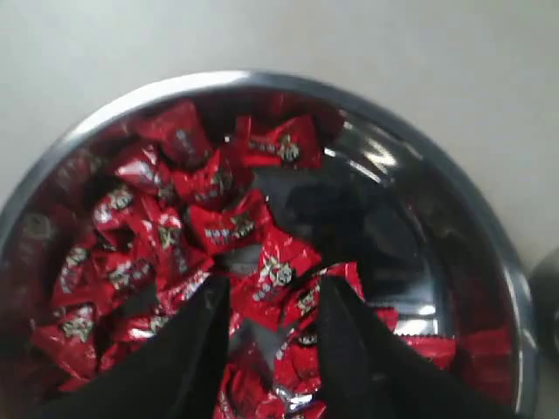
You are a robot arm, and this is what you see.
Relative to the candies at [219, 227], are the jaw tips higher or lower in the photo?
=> lower
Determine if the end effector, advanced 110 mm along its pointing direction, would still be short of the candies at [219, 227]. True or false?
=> false
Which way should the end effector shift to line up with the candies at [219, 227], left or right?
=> left
